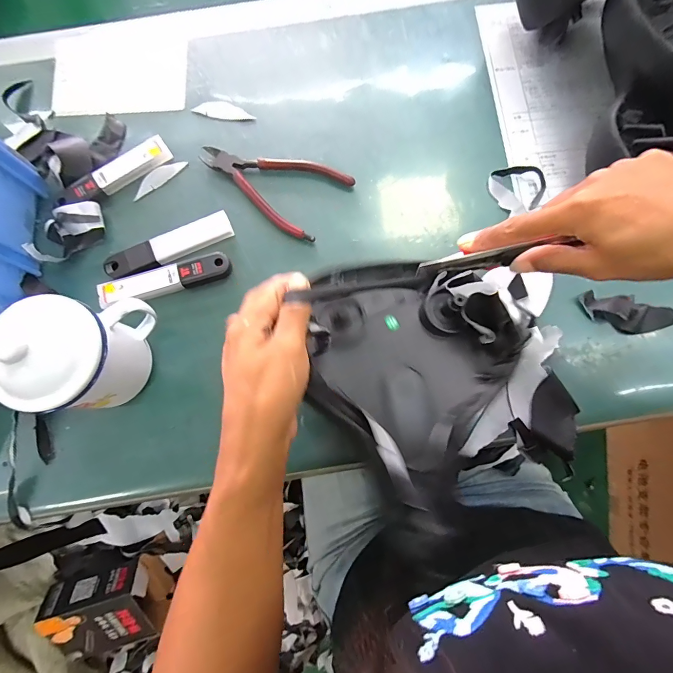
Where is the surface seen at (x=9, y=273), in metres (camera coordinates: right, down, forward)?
(-0.306, -0.059, 0.336)

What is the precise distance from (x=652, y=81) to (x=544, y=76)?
116 millimetres

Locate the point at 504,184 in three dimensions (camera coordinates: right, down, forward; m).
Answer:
(0.174, -0.158, 0.371)

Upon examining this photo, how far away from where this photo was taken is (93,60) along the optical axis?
0.426m

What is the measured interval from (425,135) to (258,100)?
19.1 cm

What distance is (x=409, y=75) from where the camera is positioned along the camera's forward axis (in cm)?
40.1

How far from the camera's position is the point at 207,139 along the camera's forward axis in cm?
38.8

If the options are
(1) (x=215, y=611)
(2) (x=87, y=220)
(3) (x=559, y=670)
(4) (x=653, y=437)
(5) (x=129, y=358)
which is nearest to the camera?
(3) (x=559, y=670)

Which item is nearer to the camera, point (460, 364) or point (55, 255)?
point (460, 364)

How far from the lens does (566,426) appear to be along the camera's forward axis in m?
0.315

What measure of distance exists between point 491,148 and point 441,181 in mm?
68

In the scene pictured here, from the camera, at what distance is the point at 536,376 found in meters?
0.329

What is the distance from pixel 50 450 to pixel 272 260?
0.899 feet

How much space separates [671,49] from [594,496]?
43.29 inches

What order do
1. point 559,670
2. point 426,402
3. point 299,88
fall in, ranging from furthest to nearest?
point 299,88
point 426,402
point 559,670

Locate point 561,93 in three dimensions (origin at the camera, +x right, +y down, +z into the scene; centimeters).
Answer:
(24.6, -26.5, 39.1)

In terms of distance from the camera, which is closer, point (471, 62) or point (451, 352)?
point (451, 352)

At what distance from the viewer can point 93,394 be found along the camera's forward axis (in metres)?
0.288

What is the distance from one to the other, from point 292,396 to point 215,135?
328mm

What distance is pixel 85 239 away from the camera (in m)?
0.371

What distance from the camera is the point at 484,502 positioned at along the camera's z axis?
41.5cm

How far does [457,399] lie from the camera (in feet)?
0.884
